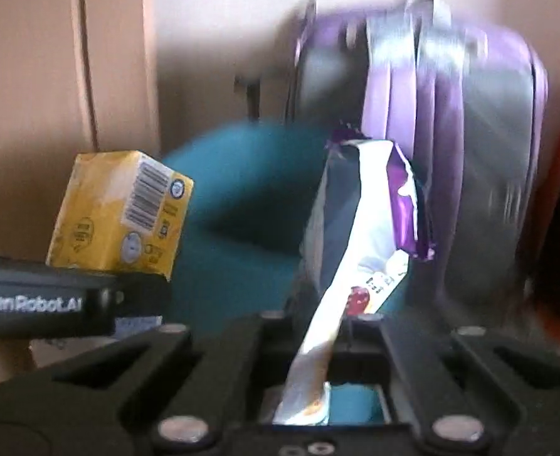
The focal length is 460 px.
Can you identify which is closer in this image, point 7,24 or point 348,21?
point 348,21

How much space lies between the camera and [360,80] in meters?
0.489

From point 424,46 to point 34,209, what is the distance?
35.35 inches

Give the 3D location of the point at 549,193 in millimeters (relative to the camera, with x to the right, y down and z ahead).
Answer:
(369, -41, 565)

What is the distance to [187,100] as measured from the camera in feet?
2.794

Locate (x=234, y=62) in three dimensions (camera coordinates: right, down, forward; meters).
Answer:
(-0.082, -0.285, 0.775)

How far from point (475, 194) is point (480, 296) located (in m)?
0.171

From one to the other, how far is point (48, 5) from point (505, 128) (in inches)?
30.72

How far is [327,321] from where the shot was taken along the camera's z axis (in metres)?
0.099

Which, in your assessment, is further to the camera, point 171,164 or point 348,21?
point 348,21

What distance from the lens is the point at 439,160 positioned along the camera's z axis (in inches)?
18.91

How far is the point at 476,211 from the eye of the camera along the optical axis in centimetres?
52.4

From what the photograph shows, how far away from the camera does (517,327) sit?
58.7 cm

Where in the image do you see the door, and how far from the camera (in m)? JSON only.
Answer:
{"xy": [20, 9], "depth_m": 0.720}

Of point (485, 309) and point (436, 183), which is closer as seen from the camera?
point (436, 183)

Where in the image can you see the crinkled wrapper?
(365, 223)

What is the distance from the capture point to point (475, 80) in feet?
1.455

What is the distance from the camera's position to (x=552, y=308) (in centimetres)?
57.5

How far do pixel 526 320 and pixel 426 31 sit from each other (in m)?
0.420
